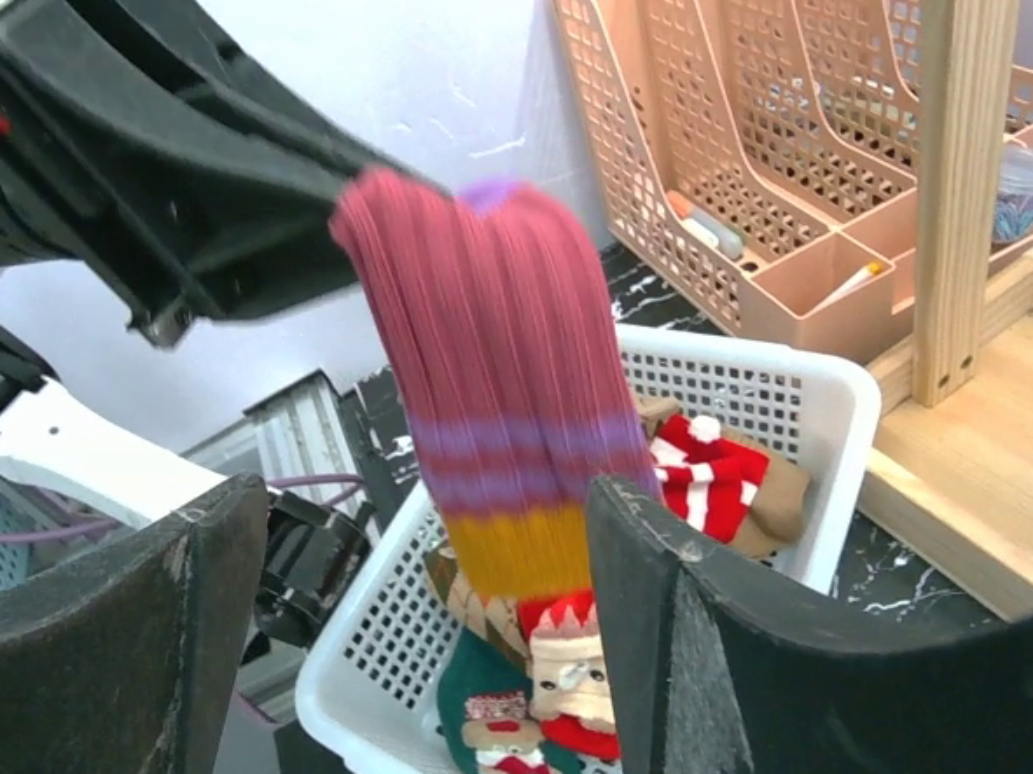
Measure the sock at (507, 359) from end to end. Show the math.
Real size ≈ 12.1 cm
Opposite edges: (447, 195), (588, 577)
Apparent size = sqrt((588 - 447)^2 + (577 - 195)^2) = 407 px
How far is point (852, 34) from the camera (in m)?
0.686
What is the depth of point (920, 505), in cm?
45.8
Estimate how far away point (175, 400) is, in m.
0.786
